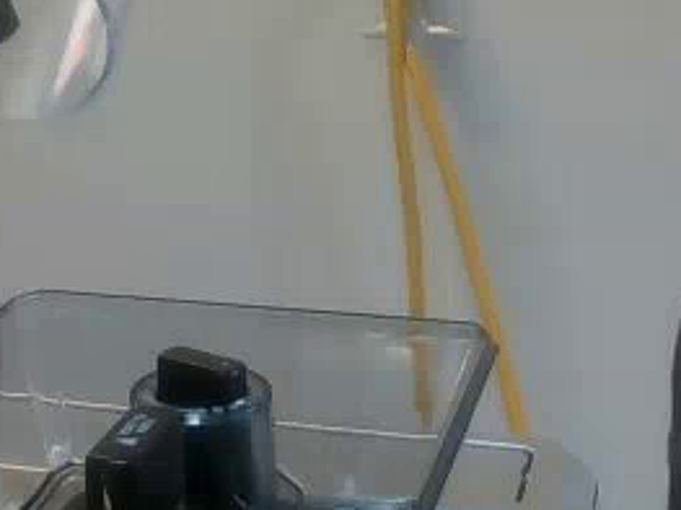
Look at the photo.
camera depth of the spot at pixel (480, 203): 43.8 inches.
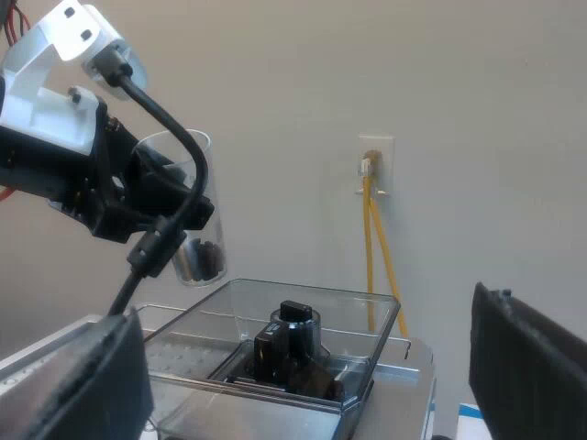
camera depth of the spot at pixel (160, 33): 45.4 inches.
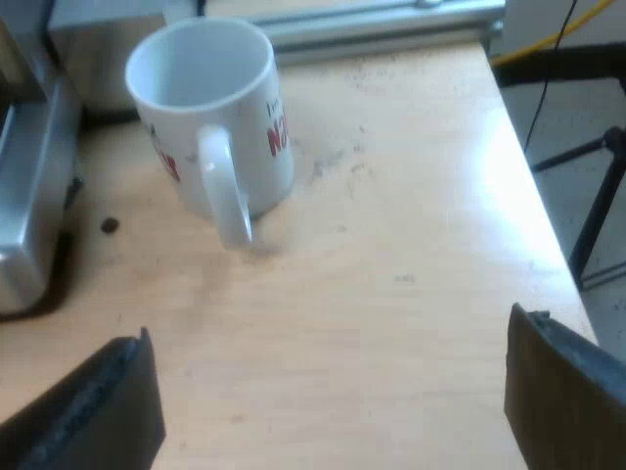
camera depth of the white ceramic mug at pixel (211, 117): 12.1 inches.
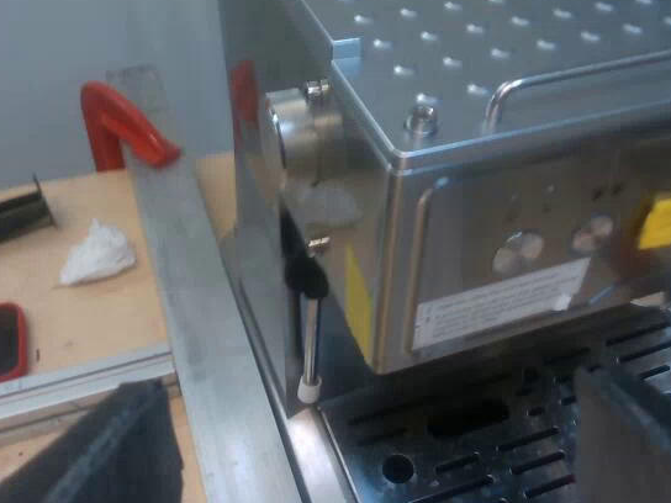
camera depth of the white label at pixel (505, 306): 10.7 inches.
